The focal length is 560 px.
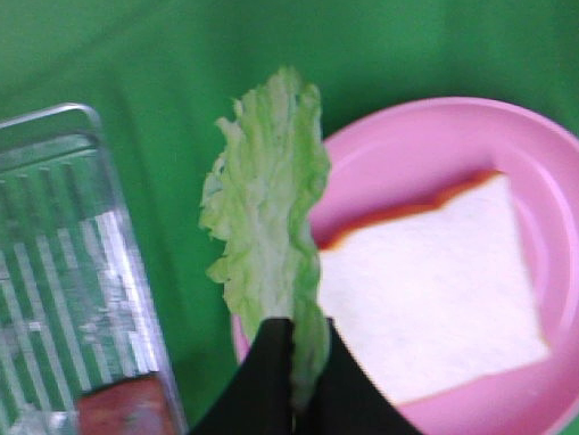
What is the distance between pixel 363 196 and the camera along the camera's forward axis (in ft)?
0.97

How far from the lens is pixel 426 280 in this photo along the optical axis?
0.29 meters

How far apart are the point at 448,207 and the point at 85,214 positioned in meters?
0.18

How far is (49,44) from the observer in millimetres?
276

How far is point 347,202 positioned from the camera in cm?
29.6

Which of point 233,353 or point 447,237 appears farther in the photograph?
point 233,353

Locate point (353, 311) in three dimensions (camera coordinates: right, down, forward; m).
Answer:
(0.032, 0.047, 0.284)

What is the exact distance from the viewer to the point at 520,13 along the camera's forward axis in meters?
0.30

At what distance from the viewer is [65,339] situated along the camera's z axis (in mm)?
295

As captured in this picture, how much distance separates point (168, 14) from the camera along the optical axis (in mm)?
280

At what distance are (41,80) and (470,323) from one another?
0.812 feet

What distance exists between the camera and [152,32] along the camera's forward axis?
28.1cm

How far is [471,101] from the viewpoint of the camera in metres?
0.27

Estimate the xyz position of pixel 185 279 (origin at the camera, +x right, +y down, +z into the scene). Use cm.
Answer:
(-5.5, 3.3, 29.9)

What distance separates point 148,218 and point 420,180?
0.475ft

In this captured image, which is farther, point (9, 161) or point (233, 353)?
point (233, 353)

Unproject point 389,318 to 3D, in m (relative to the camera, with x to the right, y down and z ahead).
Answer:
(0.051, 0.051, 0.286)

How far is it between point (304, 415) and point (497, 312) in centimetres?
22.4

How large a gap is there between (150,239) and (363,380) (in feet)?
0.72

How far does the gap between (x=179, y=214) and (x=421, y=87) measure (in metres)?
0.15
